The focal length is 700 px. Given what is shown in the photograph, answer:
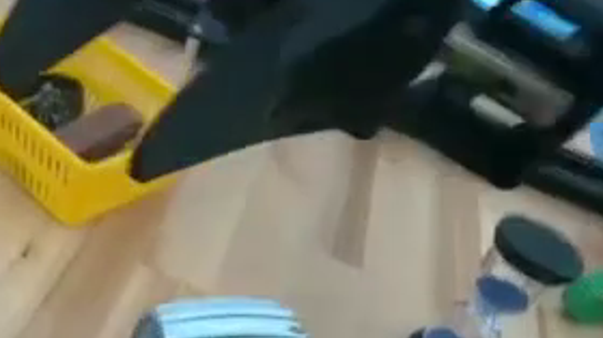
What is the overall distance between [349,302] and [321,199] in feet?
0.341

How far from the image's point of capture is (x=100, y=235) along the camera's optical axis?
39.9 centimetres

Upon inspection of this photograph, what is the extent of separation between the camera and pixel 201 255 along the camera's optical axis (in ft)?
1.377

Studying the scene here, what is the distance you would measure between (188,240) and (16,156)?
115mm

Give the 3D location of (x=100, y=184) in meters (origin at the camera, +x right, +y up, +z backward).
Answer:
(-0.113, -0.008, -0.381)

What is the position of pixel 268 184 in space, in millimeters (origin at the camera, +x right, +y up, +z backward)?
(-26, -12, -511)

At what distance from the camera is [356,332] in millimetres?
418

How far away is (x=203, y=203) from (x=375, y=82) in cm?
29.9

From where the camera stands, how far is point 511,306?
38.4cm

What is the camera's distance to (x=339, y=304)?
43.2cm

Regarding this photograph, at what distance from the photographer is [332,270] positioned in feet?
1.505

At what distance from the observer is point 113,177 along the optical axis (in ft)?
1.262

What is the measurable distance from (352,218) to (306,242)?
0.055 m

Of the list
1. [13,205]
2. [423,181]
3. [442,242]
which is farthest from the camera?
[423,181]

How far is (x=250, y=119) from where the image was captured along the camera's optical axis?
0.156 m

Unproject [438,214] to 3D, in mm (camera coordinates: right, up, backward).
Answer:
(103, -37, -567)

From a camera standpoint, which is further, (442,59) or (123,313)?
(123,313)

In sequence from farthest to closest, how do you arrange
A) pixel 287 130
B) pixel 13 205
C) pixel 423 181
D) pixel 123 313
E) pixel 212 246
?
1. pixel 423 181
2. pixel 212 246
3. pixel 13 205
4. pixel 123 313
5. pixel 287 130

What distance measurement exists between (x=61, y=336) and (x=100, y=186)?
9.3 centimetres

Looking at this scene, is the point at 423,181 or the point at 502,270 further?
the point at 423,181

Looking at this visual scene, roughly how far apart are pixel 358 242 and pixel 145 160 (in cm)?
36.9

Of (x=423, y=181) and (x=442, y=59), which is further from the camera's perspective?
(x=423, y=181)

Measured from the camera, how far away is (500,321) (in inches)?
15.57
